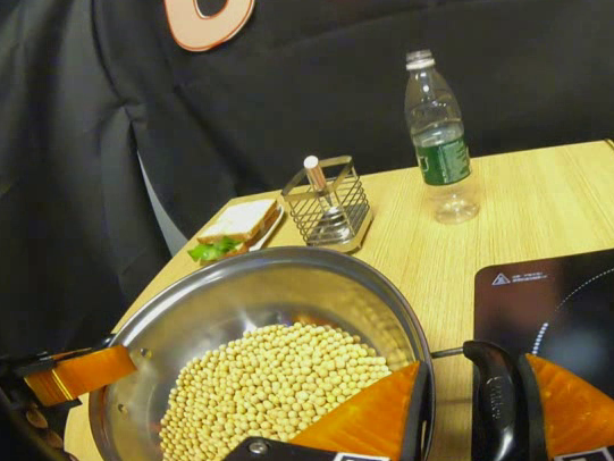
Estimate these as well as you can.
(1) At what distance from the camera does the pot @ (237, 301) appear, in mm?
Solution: Approximately 330 millimeters.
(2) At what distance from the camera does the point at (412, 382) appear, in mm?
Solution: Approximately 126 millimeters.
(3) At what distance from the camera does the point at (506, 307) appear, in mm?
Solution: Approximately 223 millimeters.
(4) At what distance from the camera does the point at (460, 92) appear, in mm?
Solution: Approximately 567 millimeters.
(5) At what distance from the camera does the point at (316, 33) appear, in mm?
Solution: Approximately 606 millimeters.
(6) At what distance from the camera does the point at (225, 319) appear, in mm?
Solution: Approximately 330 millimeters.
